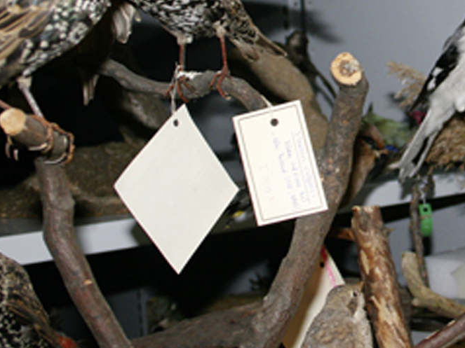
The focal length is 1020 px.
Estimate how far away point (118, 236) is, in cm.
71.7
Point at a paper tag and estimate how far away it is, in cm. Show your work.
Location: (177, 188)
Edge pixels: (177, 110), (177, 272)
Size in the image = 272 - 110 = 162 px
Actual size ≈ 9.3 cm
Distance = focal length * actual size / size in the image = 1020 * 9.3 / 162 = 58.6 cm
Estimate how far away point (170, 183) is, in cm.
58.5
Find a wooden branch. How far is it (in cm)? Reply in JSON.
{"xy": [305, 230], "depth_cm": 59.9}
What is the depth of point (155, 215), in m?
0.58
